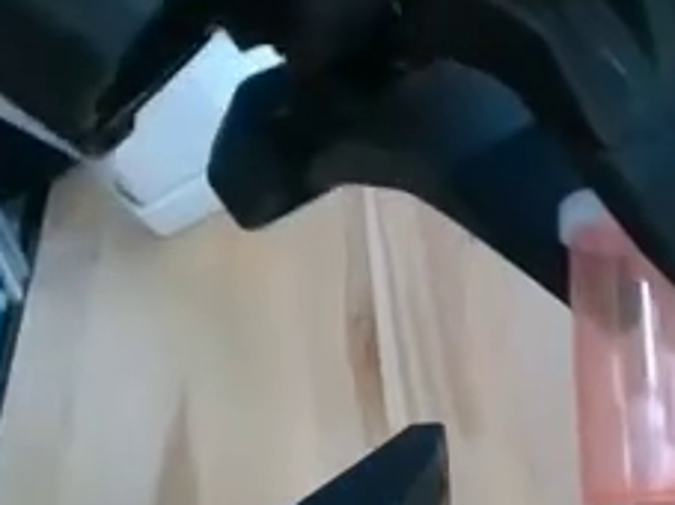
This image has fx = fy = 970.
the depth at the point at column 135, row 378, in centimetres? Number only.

50.5

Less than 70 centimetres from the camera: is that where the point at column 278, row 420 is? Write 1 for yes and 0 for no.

1

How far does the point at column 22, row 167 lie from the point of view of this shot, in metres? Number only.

0.682

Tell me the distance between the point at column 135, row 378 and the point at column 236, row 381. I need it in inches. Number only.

2.7

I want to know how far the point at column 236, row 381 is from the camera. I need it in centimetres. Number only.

46.1

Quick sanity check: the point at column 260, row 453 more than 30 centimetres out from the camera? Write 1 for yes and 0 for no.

1

